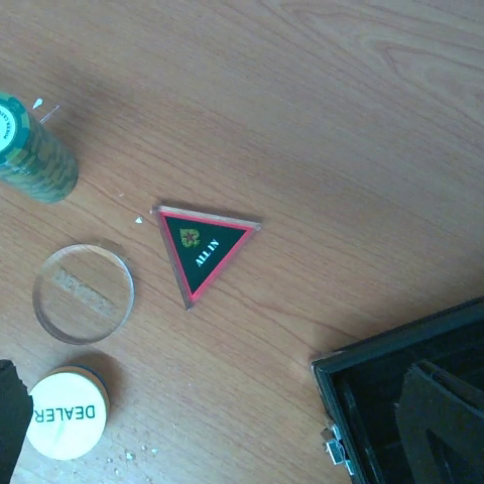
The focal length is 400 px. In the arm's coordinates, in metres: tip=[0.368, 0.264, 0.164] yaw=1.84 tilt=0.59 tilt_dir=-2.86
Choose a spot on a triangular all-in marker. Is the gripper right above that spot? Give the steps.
Triangular all-in marker: at (201, 241)
Going straight down, the gripper lands at: (215, 330)
Gap right in the image ~ -0.010 m
Gap up in the image ~ 0.055 m
Image right, in the arm's axes = (cos(yaw), sin(yaw)) = (cos(1.84), sin(1.84)) = (-0.266, 0.964)
Image up, in the arm's axes = (-sin(yaw), cos(yaw)) = (-0.964, -0.266)
Move = gap right * image right + gap up * image up = -0.010 * (-0.266, 0.964) + 0.055 * (-0.964, -0.266) = (-0.050, -0.024) m
Goal = tip + move = (0.368, 0.264) + (-0.050, -0.024) = (0.318, 0.240) m
Distance to move = sqrt((-0.050)**2 + (-0.024)**2) = 0.055 m
Lined up (within 0.02 m)? 0.055 >= 0.02, so no
